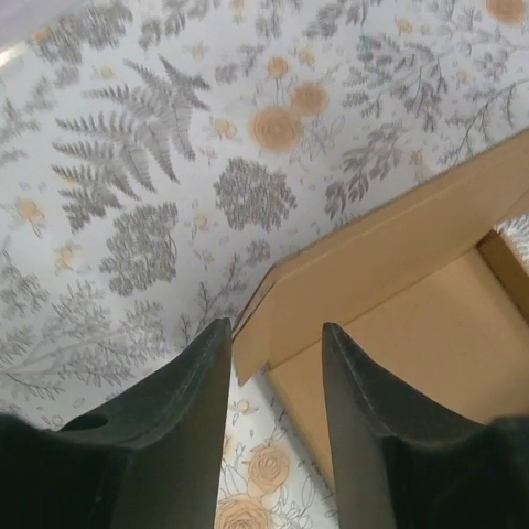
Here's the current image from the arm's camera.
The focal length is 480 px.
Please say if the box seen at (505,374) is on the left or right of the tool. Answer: Right
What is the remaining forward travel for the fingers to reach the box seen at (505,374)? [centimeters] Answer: 8.6 cm
